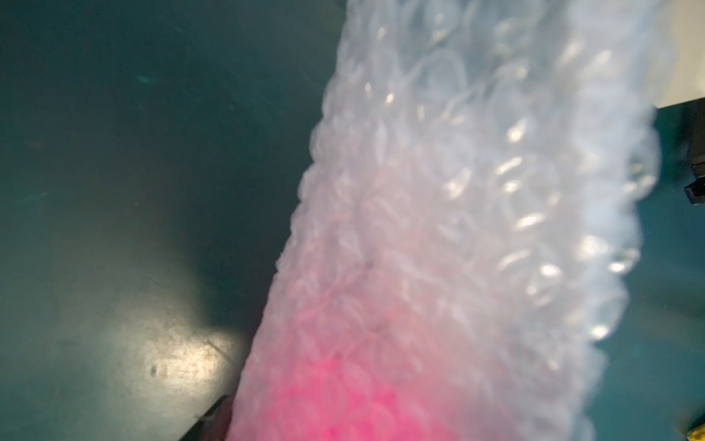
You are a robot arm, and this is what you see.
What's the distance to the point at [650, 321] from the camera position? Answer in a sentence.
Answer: In this image, the depth of the point at [650, 321] is roughly 0.241 metres.
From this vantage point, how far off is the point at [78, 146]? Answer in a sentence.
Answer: Judging by eye, the point at [78, 146] is 0.088 metres from the camera.
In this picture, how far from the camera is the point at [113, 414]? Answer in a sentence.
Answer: From where the picture was taken, the point at [113, 414] is about 0.106 metres away.
